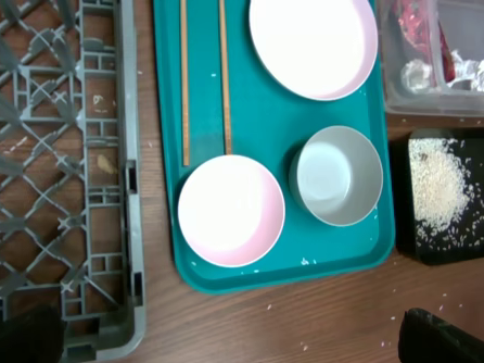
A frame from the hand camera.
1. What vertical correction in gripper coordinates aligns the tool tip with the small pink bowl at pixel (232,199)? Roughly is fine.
4 inches down
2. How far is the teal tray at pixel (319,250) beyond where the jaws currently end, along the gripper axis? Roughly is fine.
about 12 inches
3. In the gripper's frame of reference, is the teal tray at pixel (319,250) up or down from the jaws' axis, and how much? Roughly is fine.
8 inches down
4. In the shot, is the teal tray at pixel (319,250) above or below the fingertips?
above
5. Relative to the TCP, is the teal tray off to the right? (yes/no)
yes
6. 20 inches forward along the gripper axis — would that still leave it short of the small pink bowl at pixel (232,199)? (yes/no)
no
